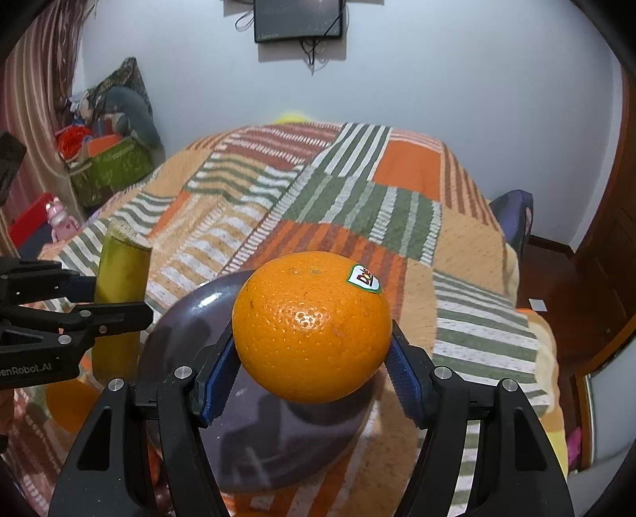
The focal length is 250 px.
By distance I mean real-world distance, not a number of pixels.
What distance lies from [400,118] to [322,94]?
38.4 cm

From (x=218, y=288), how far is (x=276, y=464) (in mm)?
162

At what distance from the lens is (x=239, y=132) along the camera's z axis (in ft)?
1.469

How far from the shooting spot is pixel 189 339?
189 millimetres

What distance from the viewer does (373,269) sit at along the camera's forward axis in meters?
0.264

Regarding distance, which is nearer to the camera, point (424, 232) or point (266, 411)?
point (266, 411)

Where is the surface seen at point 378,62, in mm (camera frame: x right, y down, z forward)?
(300, -893, 791)

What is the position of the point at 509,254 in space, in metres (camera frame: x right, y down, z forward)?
(0.307, -0.014, 0.289)

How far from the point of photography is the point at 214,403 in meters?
0.068

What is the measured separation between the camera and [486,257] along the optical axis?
284 millimetres

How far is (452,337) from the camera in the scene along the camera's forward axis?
7.08 inches

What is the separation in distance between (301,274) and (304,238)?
0.617 feet

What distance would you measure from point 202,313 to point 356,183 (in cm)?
27.6

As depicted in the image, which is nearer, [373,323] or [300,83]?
[373,323]

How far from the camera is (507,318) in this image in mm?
189

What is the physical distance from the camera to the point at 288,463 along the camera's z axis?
0.114 m

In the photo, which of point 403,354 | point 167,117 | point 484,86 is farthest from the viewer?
point 167,117
